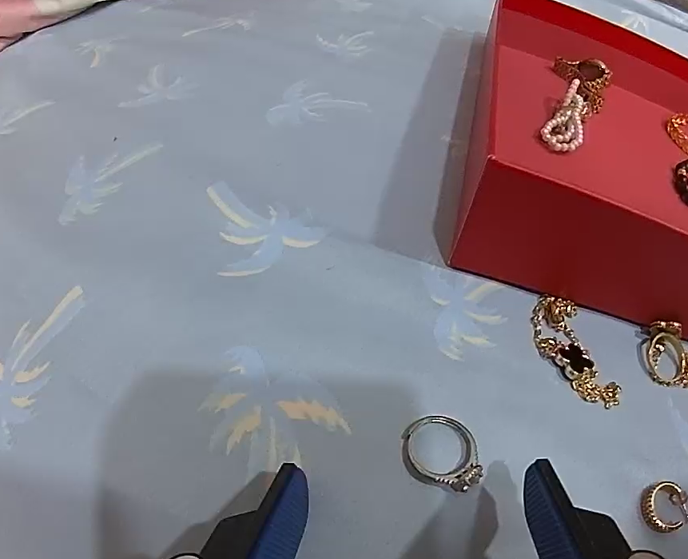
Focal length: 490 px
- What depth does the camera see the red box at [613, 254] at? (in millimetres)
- 148mm
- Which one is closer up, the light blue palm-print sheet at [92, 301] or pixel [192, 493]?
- pixel [192, 493]
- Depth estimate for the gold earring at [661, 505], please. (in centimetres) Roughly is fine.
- 12cm
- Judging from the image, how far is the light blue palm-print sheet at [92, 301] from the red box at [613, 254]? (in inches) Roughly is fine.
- 7in
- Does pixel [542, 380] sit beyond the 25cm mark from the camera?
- no
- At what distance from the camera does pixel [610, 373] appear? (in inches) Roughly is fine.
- 6in
